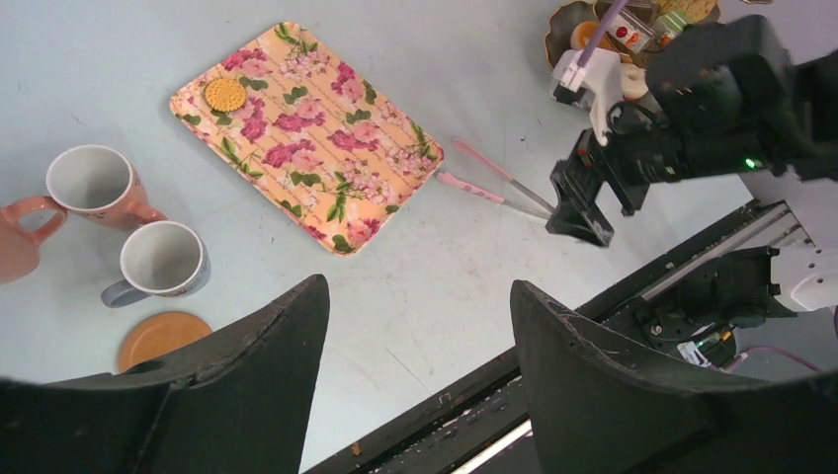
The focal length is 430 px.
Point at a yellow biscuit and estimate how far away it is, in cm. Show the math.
Location: (225, 94)
Edges: (204, 95), (245, 95)
Apparent size = 245 − 204 = 41 px
Real size ≈ 4.9 cm
Distance = focal length × real size / apparent size = 430 × 4.9 / 41 = 51.4 cm
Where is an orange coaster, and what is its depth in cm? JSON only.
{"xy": [173, 330], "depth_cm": 44.3}
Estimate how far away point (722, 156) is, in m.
0.317
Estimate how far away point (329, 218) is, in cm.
52.6
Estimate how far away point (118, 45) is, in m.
0.527
